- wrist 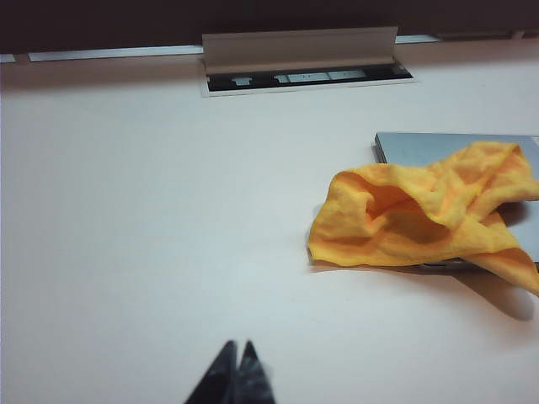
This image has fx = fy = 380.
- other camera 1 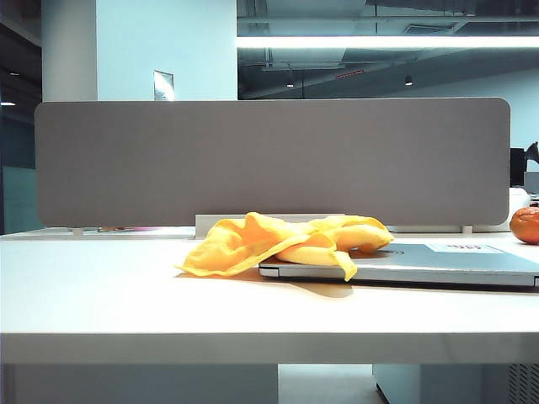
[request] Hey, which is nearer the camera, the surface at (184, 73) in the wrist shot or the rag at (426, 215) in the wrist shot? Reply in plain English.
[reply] That's the rag at (426, 215) in the wrist shot.
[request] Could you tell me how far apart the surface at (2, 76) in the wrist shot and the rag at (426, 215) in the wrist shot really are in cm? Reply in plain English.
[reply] About 71.7 cm.
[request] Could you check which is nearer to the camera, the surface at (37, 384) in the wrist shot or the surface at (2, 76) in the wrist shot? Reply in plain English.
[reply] That would be the surface at (37, 384) in the wrist shot.
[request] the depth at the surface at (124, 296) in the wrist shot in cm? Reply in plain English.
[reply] Roughly 37.5 cm from the viewpoint.
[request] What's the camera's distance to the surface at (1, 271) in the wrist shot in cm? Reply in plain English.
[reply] Looks like 38.8 cm.
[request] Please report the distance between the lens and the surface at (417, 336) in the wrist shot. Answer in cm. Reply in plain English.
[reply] 35.8 cm or so.
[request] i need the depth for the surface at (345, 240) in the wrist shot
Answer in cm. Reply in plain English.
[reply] It's about 42.1 cm away.
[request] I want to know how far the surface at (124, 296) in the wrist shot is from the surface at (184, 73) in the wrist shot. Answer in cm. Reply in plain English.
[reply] That's roughly 45.3 cm.
